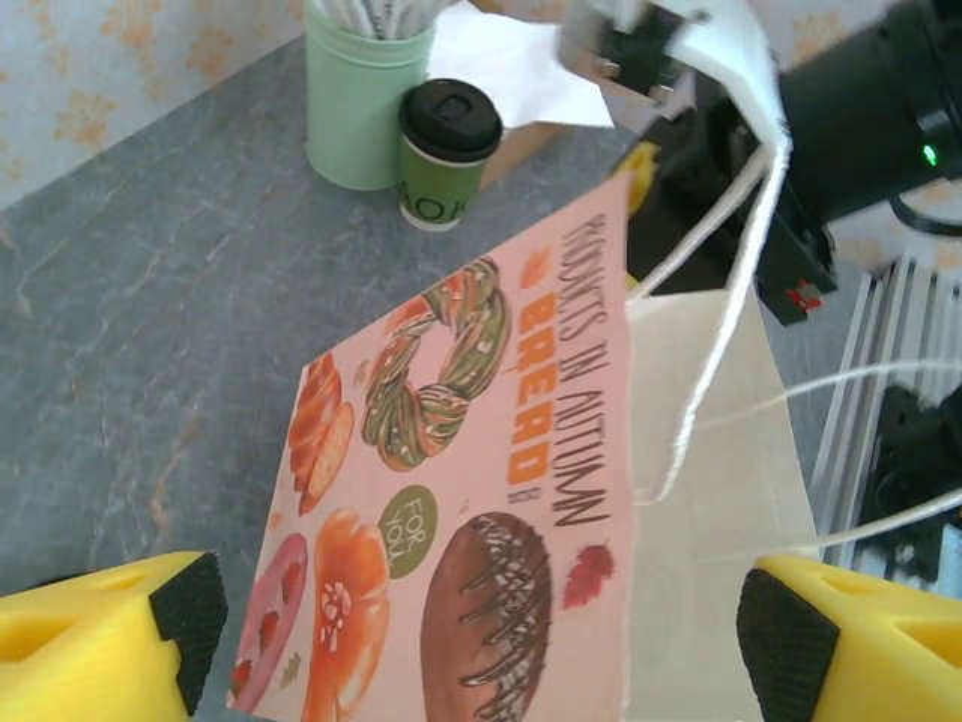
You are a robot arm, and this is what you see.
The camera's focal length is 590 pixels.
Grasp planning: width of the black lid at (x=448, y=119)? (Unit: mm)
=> about 84 mm
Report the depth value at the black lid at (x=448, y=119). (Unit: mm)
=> about 480 mm
